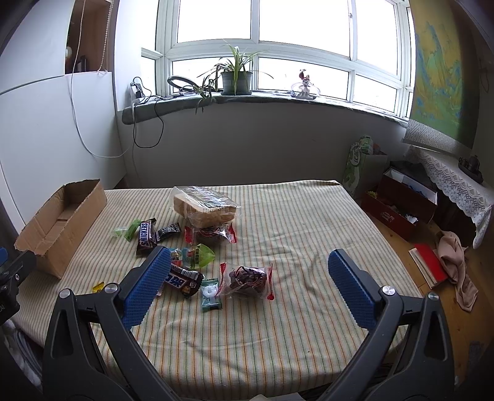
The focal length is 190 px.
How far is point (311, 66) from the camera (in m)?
1.27
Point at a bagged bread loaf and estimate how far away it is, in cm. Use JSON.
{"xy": [205, 206], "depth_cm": 29.5}
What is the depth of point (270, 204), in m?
0.40
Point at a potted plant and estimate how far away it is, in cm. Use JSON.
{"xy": [236, 77], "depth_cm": 67.0}
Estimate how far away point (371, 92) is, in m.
1.36
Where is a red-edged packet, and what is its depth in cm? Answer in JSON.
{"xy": [246, 278], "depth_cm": 21.4}
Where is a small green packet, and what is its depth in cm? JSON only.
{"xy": [211, 293], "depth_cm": 22.0}
